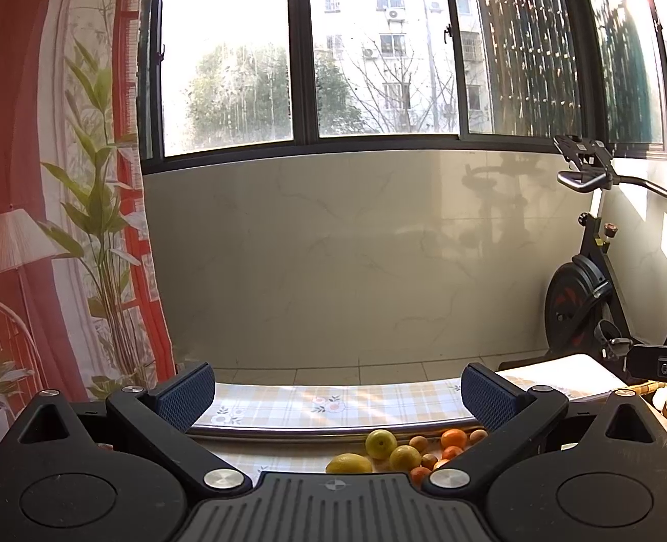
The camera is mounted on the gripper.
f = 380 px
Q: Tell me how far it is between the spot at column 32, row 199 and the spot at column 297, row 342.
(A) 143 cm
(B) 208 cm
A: (A) 143 cm
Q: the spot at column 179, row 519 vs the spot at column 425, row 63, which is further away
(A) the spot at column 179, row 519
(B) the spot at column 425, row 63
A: (B) the spot at column 425, row 63
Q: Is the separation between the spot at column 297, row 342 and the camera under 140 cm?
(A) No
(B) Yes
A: (A) No
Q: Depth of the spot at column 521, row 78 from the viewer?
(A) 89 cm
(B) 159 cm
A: (B) 159 cm
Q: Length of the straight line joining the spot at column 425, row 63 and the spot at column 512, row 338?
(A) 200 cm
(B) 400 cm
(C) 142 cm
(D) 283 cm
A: (C) 142 cm
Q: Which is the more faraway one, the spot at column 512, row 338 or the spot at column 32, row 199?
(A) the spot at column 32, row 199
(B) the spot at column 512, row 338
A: (B) the spot at column 512, row 338
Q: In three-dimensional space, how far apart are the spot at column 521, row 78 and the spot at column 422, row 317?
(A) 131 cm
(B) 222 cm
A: (A) 131 cm
